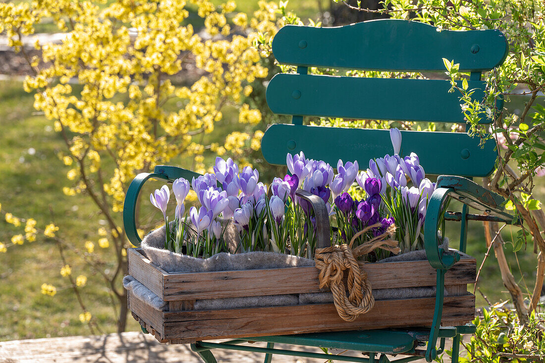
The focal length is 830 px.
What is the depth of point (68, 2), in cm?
237.9
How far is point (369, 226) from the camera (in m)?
1.216
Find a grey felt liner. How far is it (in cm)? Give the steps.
Location: (251, 263)
Edge pixels: (126, 276), (434, 287)
Size in pixels = sqrt((434 - 126)^2 + (287 - 276)^2) = 308 px
Physical size ≈ 44.4 cm
Depth = focal length * physical size / size in pixels = 830 * 44.4 / 308 = 119.6 cm
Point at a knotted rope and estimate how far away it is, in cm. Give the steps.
Location: (355, 275)
Edge pixels: (337, 312), (369, 226)
Size in pixels = sqrt((369 - 337)^2 + (312 - 226)^2) = 92 px
Physical size ≈ 13.1 cm
Depth = focal length * physical size / size in pixels = 830 * 13.1 / 92 = 118.2 cm
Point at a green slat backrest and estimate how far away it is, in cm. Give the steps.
Location: (379, 93)
Edge pixels: (268, 93), (501, 104)
Size in pixels = sqrt((501 - 268)^2 + (104 - 93)^2) = 233 px
Physical size ≈ 49.0 cm
Depth = focal length * physical size / size in pixels = 830 * 49.0 / 233 = 174.5 cm
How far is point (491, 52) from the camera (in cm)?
163.2
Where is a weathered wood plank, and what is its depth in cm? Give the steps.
Location: (312, 319)
Edge pixels: (164, 325), (473, 310)
Size in pixels = sqrt((473 - 164)^2 + (325 - 310)^2) = 309 px
Physical size ≈ 44.8 cm
Depth = focal length * physical size / size in pixels = 830 * 44.8 / 309 = 120.3 cm
